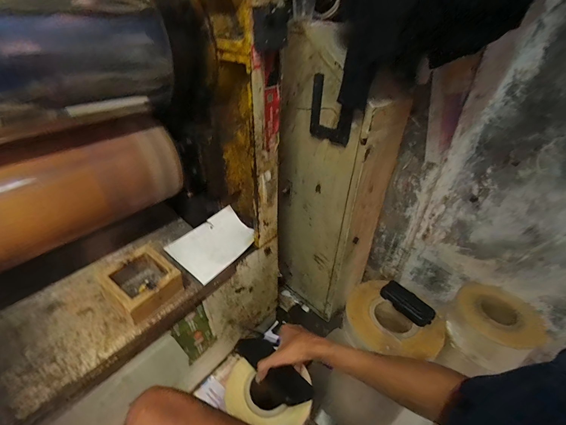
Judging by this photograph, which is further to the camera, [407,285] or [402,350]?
[407,285]

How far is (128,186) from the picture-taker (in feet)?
1.882

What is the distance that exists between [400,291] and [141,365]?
0.583 meters

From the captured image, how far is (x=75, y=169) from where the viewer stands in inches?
19.75

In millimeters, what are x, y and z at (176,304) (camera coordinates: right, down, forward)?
(-238, 205, 624)

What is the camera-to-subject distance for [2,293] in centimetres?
57.3

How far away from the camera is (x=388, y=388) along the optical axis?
1.341ft

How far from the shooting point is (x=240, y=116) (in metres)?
0.691

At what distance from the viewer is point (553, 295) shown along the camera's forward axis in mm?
796

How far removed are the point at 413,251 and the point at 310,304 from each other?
0.453 meters

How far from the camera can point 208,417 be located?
361mm

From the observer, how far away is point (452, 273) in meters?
0.984

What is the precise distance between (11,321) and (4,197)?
0.921 ft

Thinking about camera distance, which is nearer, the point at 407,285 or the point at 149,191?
the point at 149,191

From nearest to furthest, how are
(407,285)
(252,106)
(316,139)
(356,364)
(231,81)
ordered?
(356,364), (252,106), (231,81), (316,139), (407,285)

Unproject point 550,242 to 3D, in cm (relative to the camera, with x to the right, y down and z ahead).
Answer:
(70.9, 8.0, 73.7)

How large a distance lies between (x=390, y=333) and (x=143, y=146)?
617mm

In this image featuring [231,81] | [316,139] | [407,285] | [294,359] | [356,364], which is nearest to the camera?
[356,364]

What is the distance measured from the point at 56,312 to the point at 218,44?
0.636m

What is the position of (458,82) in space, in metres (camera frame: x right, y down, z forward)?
(0.427, -0.317, 0.677)

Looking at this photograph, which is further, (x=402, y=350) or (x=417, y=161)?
(x=417, y=161)

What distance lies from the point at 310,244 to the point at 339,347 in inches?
22.16

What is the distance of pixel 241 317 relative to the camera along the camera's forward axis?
2.771ft
